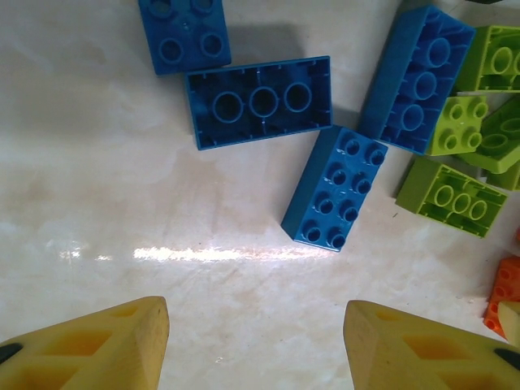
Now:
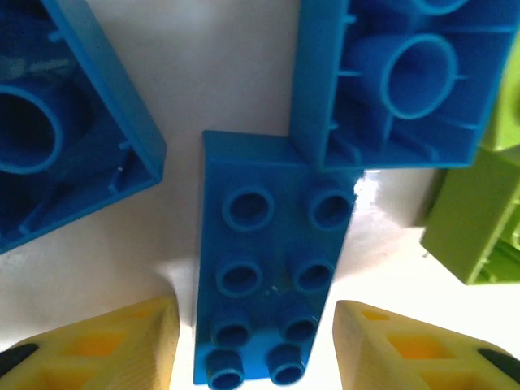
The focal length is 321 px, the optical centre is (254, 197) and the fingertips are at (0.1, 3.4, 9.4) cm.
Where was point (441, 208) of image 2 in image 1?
[406, 185]
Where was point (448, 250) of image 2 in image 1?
[408, 202]
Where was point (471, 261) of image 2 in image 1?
[417, 206]
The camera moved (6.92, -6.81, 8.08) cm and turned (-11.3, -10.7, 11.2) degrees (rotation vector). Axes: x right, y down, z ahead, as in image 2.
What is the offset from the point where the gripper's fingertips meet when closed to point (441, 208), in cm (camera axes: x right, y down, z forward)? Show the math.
In image 1: (406, 185)
Lens distortion: small
Without the rotation = (406, 185) rotated by (11.3, 10.7, -11.2) degrees = (482, 74)
Parallax in y = 74 - 208 = -134 px
Pixels from centre = 74 - 197 = -123 px
Depth = (focal length × move down - pixels from centre × move ahead) / parallax = (321 × (-6.81) - (-123) × 8.08) / (-134) = (-2186.01 - (-993.84)) / (-134) = -1192.17 / (-134) = 8.9 cm
Right of the camera = (x - centre x) × depth / focal length = (441 - 254) × 8.9 / 321 = 5.2 cm
Down from the camera = (y - centre y) × depth / focal length = (208 - 197) × 8.9 / 321 = 0.3 cm
Offset = (right, down, depth) - fingertips = (5.2, 0.3, 8.9) - (0.1, 3.4, 9.4) = (5.1, -3.1, -0.5) cm
Would the fingertips close on that exact spot? no
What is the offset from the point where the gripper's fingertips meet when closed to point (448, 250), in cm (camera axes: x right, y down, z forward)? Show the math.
In image 1: (408, 202)
Lens distortion: small
Without the rotation = (408, 202) rotated by (11.3, 10.7, -11.2) degrees = (487, 94)
Parallax in y = 94 - 250 = -156 px
Pixels from centre = 94 - 197 = -103 px
Depth = (focal length × move down - pixels from centre × move ahead) / parallax = (321 × (-6.81) - (-103) × 8.08) / (-156) = (-2186.01 - (-832.24)) / (-156) = -1353.77 / (-156) = 8.7 cm
Right of the camera = (x - centre x) × depth / focal length = (448 - 254) × 8.7 / 321 = 5.3 cm
Down from the camera = (y - centre y) × depth / focal length = (250 - 197) × 8.7 / 321 = 1.4 cm
Offset = (right, down, depth) - fingertips = (5.3, 1.4, 8.7) - (0.1, 3.4, 9.4) = (5.2, -2.0, -0.7) cm
Would the fingertips close on that exact spot? no
